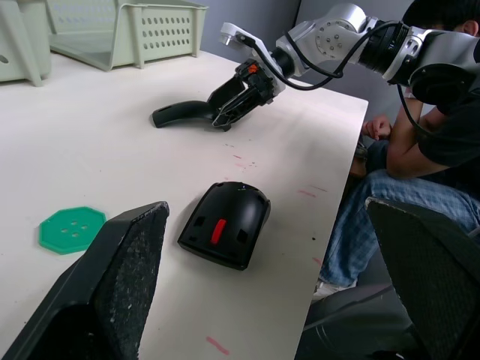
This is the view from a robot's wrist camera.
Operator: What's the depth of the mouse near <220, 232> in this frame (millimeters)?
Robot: 224 mm
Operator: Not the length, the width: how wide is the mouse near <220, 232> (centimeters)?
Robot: 5.6 cm
